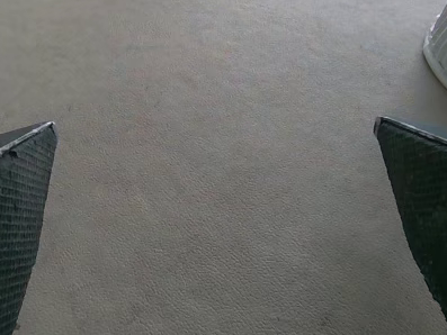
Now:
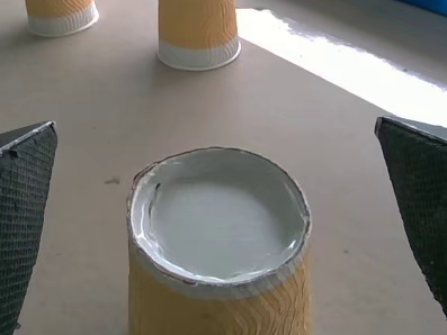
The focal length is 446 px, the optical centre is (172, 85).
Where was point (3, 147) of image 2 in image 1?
on the gripper
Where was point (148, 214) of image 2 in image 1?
moved
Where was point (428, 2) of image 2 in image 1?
out of view
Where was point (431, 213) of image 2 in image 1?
on the gripper
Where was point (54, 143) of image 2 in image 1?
on the gripper
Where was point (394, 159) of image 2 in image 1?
on the gripper
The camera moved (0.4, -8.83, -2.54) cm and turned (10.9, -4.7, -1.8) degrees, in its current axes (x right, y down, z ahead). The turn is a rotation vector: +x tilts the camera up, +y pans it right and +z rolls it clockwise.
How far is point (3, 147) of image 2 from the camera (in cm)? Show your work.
Match in image 1: it moves with the camera, so can't triangulate
Depth by eye ≈ 7.7 cm
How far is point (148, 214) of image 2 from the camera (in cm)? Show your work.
Match in image 1: it moved, so can't triangulate
Depth by eye ≈ 12.9 cm
